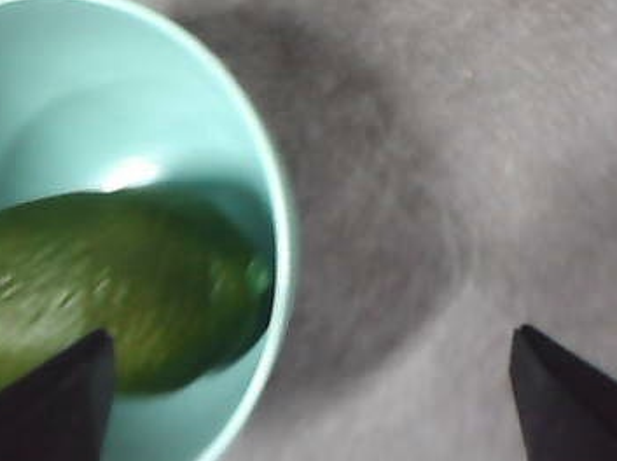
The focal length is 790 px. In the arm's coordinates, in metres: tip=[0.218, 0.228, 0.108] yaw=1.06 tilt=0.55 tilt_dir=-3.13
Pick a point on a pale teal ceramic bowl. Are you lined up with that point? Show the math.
Pale teal ceramic bowl: pixel (28, 93)
Where the gripper would land: (409, 310)
Error right in the picture ≈ -0.098 m
Error up in the picture ≈ 0.056 m
Picture right, in the arm's axes = (cos(yaw), sin(yaw)) = (cos(1.06), sin(1.06)) = (0.489, 0.872)
Picture up, in the arm's axes = (-sin(yaw), cos(yaw)) = (-0.872, 0.489)
Move = error right × picture right + error up × picture up = -0.098 × (0.489, 0.872) + 0.056 × (-0.872, 0.489) = (-0.097, -0.058) m
New position = tip + move = (0.218, 0.228) + (-0.097, -0.058) = (0.121, 0.170) m
Length of the move = √((-0.097)² + (-0.058)²) = 0.113 m
Lined up (within 0.02 m)? 0.113 ≥ 0.02, so no
